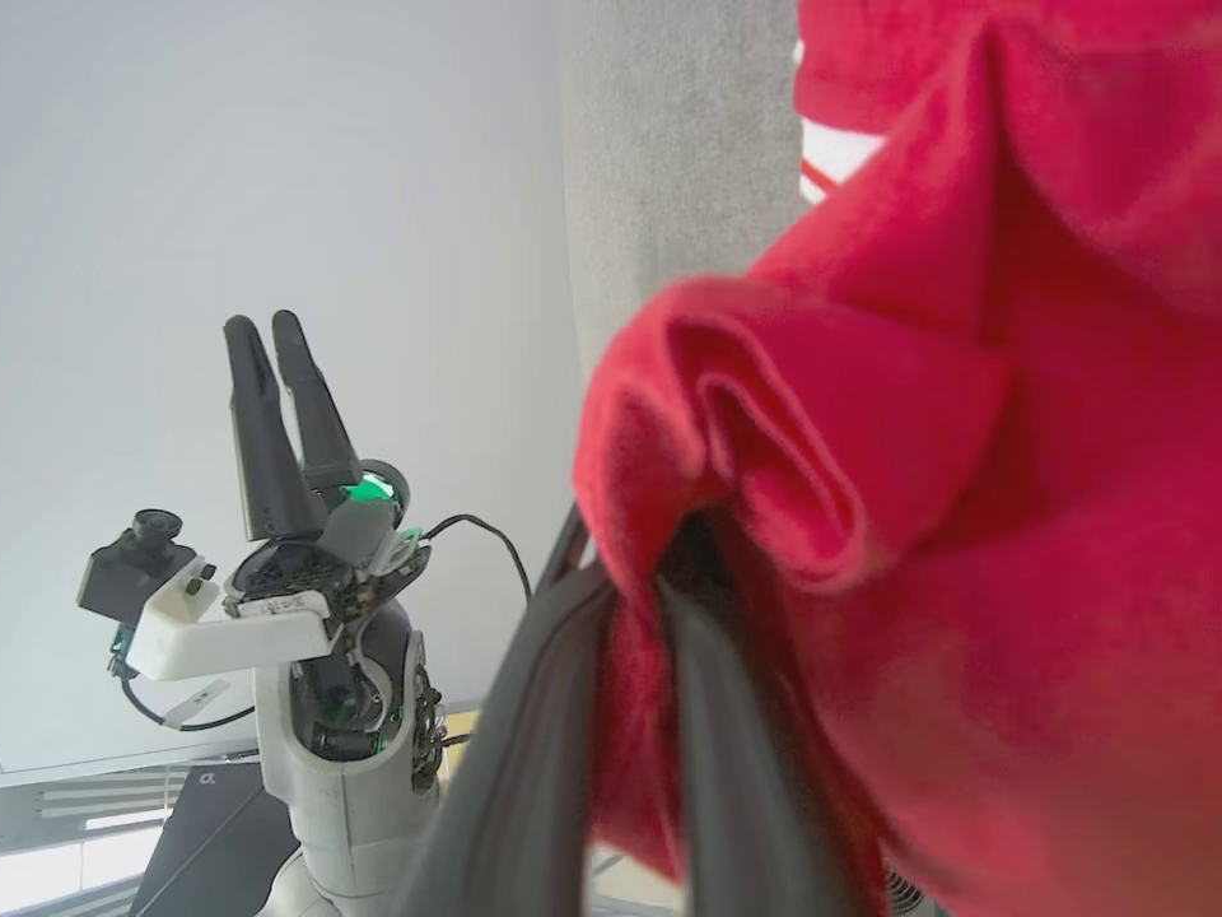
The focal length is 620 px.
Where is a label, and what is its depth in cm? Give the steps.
Location: (307, 600)
Edges: (238, 603), (327, 605)
Size in pixels = sqrt((327 - 238)^2 + (605 - 603)^2) = 89 px
Real size: about 3.2 cm
Distance = focal length * real size / size in pixels = 620 * 3.2 / 89 = 22.3 cm
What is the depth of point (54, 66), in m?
0.55
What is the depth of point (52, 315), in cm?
60.9
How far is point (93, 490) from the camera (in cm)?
66.7
